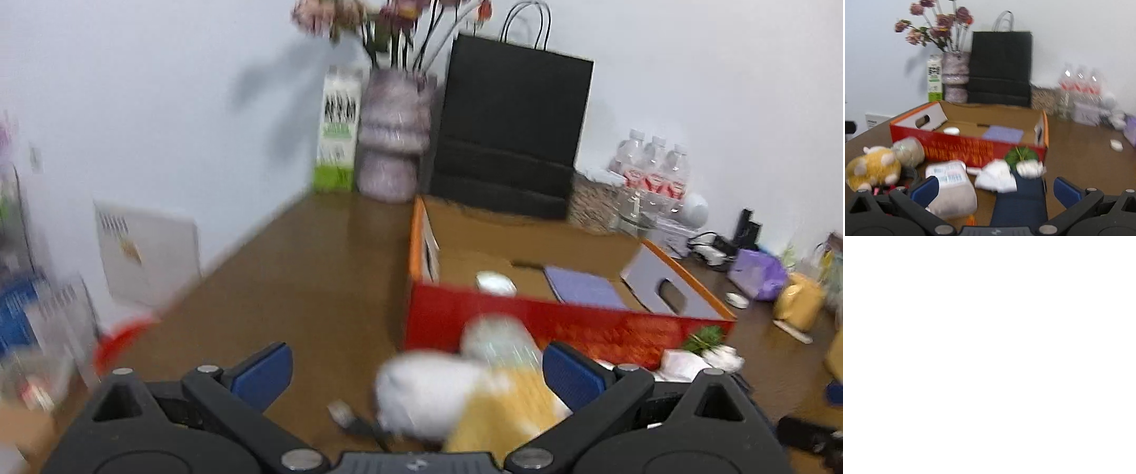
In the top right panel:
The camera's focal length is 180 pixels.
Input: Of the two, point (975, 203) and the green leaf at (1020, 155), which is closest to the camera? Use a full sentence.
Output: Between the green leaf at (1020, 155) and point (975, 203), the nearer to the camera turns out to be point (975, 203).
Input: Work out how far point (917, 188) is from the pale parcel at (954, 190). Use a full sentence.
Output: A straight line from point (917, 188) to the pale parcel at (954, 190) would be 12.8 cm long.
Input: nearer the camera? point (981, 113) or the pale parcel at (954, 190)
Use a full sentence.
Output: When point (981, 113) and the pale parcel at (954, 190) are compared by distance to the camera, the closer is the pale parcel at (954, 190).
